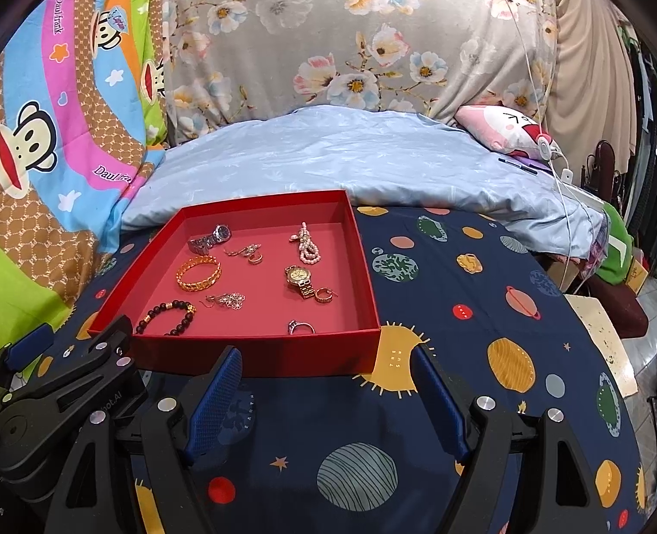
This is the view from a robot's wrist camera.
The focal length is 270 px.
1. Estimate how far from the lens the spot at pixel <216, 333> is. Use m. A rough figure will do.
0.22 m.
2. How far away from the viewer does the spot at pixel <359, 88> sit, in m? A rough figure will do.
0.94 m.
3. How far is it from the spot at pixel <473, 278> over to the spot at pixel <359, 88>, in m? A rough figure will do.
1.02 m.
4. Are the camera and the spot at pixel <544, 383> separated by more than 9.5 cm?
Yes.
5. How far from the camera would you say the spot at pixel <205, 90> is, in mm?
871 mm.
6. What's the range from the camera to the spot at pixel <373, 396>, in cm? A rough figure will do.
17 cm.
